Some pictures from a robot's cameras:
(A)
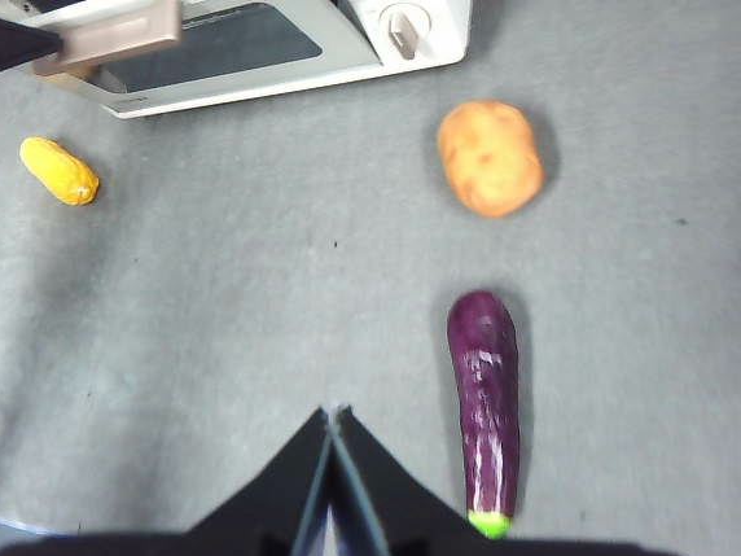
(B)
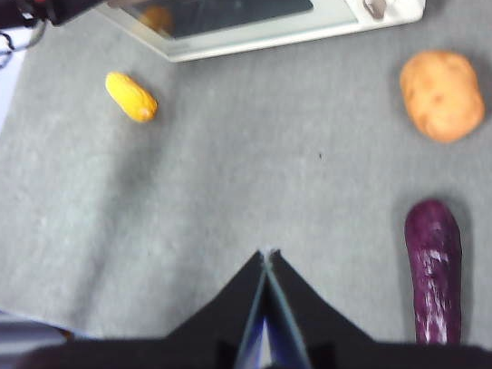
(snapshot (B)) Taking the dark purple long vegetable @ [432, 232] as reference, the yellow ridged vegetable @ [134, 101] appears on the left side in the photo.
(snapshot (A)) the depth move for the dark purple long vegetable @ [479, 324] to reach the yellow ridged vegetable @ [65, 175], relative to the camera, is farther
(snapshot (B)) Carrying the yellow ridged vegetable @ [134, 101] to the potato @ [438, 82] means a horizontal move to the right in the frame.
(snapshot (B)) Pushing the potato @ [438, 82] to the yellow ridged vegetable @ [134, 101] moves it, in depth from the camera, farther
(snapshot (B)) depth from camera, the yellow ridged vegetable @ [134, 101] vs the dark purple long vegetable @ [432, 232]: farther
